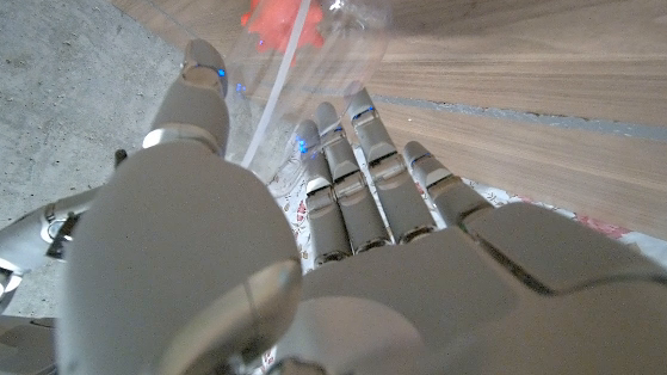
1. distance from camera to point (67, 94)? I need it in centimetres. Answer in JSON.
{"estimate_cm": 53.3}
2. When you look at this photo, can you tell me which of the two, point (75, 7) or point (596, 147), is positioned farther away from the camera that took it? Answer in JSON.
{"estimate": "point (75, 7)"}
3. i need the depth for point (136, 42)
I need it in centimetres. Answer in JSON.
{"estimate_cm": 57.9}
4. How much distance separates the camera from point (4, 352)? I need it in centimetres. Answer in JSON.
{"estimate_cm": 14.5}
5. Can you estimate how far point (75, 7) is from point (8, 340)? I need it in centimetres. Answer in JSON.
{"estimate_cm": 63.2}
